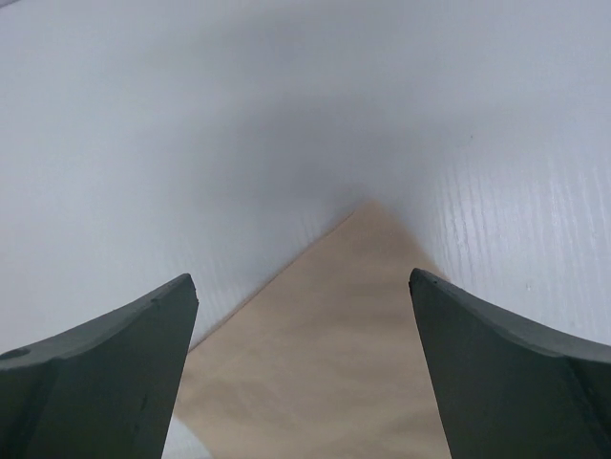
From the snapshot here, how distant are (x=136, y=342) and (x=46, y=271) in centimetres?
22.1

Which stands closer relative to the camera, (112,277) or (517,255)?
(517,255)

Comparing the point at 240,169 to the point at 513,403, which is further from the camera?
the point at 240,169

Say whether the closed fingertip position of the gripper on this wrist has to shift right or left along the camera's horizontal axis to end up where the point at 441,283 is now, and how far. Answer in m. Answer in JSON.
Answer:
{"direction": "right", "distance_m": 0.046}

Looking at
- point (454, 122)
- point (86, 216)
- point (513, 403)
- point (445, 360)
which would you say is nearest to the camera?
point (513, 403)

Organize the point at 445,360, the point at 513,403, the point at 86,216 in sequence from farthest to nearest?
1. the point at 86,216
2. the point at 445,360
3. the point at 513,403

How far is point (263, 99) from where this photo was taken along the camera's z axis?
203mm

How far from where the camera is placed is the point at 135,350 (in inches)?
3.74

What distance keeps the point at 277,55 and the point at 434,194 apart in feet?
0.36

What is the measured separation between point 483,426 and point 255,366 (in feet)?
0.56

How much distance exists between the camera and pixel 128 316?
9.8 centimetres

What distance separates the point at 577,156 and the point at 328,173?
120 mm

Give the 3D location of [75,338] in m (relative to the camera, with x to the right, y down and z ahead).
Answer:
(-0.053, 0.024, 0.084)

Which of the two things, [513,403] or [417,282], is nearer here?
[513,403]

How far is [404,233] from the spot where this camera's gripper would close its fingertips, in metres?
0.07

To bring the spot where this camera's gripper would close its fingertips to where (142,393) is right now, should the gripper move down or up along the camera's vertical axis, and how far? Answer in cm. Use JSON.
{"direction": "down", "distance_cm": 2.6}

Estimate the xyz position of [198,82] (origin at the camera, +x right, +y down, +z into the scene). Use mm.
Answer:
(-63, -86, 212)

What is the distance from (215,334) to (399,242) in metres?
0.13

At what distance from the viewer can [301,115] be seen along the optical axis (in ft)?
0.66

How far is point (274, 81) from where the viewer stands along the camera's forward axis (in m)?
0.20

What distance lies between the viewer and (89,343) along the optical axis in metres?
0.08

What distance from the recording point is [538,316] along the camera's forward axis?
19.1cm

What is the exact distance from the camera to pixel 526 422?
0.07 meters

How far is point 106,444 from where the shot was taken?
0.268ft

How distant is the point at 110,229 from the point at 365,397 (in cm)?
19.6

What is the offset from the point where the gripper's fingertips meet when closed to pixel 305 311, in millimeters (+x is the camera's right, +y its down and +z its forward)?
(0, 29, 71)

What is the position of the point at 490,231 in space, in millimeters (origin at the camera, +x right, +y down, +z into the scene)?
(92, 0, 187)
